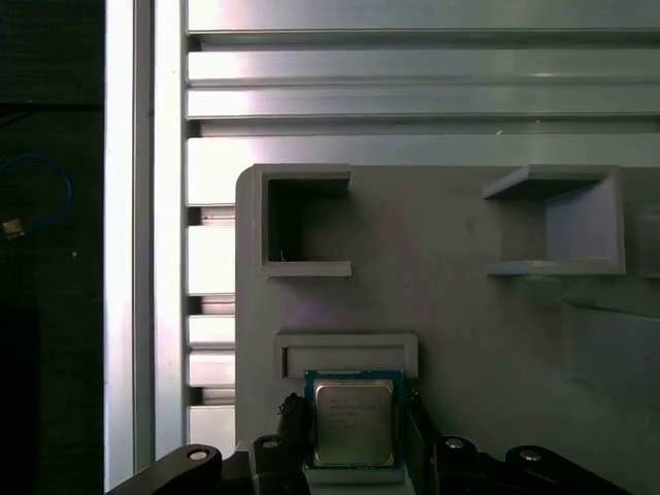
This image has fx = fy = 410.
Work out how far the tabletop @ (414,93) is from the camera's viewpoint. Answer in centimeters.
18.6 cm
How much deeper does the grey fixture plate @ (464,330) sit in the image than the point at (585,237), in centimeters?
2.4 cm
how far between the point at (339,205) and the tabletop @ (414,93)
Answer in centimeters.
6.4 cm
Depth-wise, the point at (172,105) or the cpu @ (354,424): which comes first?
the cpu @ (354,424)
